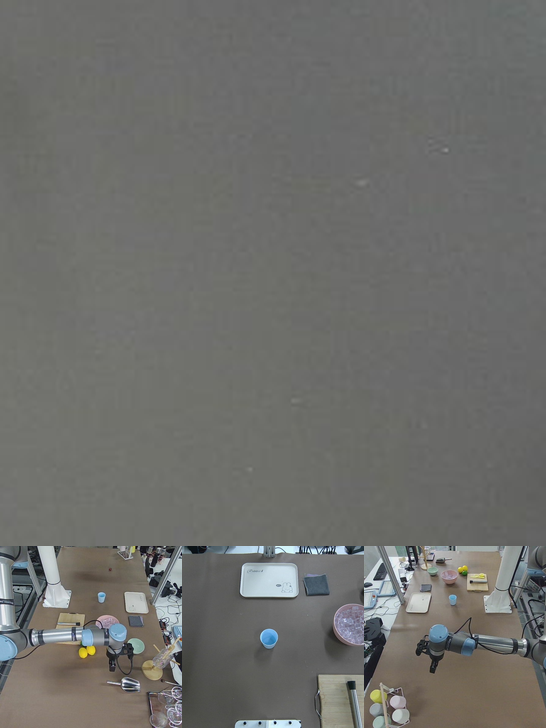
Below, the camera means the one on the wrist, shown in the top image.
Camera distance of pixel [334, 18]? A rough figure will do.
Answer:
0.42 m
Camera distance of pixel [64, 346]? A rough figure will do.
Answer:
0.39 m
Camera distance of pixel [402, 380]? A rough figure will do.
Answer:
0.40 m
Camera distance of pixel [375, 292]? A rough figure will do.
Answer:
0.40 m
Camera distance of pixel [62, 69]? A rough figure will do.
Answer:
0.41 m
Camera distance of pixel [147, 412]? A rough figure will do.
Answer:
0.39 m
